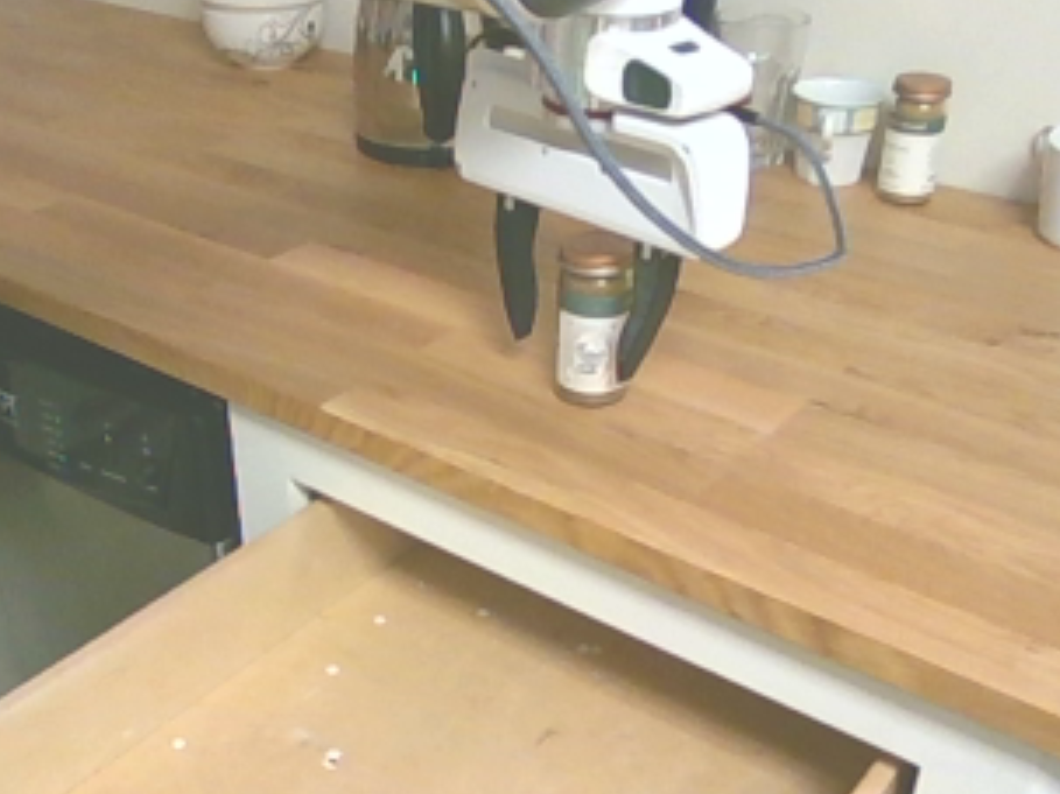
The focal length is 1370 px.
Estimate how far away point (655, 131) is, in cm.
73.6
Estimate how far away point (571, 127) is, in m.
0.793
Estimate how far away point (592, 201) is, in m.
0.798
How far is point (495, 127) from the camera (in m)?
0.834
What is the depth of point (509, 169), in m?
0.837
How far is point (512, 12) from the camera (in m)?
0.666
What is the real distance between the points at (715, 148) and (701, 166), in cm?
1.2
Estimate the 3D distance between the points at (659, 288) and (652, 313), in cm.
1.7
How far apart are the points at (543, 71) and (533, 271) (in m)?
0.151
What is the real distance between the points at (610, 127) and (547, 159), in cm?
5.3
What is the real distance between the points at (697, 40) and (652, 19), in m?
0.035
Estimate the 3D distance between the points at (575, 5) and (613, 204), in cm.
14.7
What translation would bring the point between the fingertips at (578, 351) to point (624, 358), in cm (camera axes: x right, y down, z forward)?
2.3, 0.8, -4.2
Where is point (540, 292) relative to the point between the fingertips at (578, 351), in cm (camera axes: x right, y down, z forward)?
-2.3, -4.0, 1.4
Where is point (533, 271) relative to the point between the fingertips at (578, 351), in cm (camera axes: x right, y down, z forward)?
-2.9, -5.2, 0.1
